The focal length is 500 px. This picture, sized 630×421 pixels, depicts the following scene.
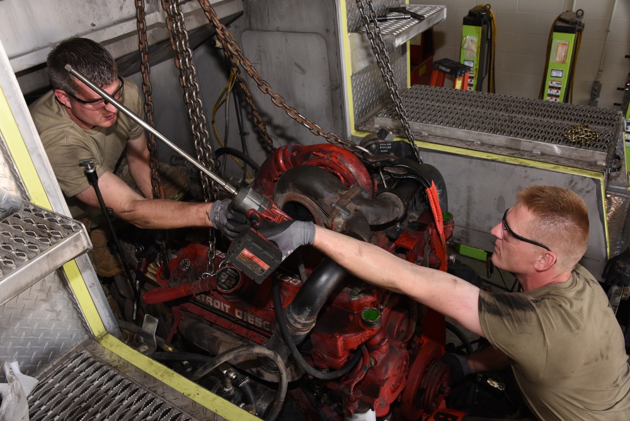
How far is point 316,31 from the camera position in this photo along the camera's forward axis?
3.25 metres

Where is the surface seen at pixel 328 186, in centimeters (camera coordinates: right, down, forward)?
(6, -10, 216)

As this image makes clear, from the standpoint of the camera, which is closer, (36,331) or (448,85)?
(36,331)

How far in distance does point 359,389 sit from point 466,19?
417 cm

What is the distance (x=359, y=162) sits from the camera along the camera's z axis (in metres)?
2.37

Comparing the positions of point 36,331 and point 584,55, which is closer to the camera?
point 36,331

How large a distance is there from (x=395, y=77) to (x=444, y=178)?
3.86 ft

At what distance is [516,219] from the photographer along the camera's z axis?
207cm

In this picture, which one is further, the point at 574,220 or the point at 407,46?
the point at 407,46

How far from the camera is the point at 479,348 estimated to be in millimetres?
3121

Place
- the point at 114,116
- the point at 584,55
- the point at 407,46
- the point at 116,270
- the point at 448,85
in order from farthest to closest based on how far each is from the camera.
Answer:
the point at 448,85 > the point at 584,55 > the point at 407,46 > the point at 116,270 > the point at 114,116

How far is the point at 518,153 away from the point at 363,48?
4.06 feet

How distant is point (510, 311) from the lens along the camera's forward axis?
6.23 ft

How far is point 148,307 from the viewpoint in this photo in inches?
118

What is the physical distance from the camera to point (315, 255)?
242cm

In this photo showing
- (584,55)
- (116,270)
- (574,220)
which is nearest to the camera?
(574,220)

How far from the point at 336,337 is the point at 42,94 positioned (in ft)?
6.95

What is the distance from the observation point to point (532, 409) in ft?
7.25

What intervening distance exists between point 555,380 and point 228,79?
306cm

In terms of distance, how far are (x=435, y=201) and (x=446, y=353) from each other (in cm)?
107

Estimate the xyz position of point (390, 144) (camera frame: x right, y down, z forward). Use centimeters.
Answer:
(42, -37, 281)

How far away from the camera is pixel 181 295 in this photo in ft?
8.31

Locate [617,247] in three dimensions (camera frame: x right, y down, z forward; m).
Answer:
(1.75, 0.22, 2.92)
